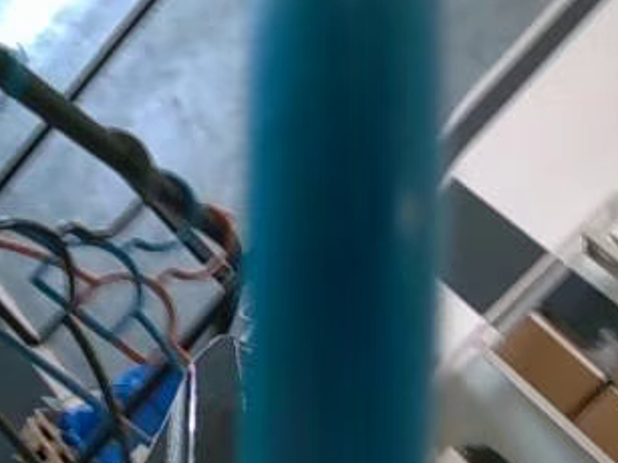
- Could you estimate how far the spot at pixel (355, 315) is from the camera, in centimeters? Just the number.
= 5.9
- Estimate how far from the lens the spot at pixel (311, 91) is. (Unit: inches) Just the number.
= 2.2
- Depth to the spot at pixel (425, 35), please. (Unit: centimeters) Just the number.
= 6.1
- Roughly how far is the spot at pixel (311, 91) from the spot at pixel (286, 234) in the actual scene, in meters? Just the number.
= 0.010
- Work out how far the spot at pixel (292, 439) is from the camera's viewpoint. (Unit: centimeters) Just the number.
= 6.2
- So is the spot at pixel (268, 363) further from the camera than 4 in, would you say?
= no
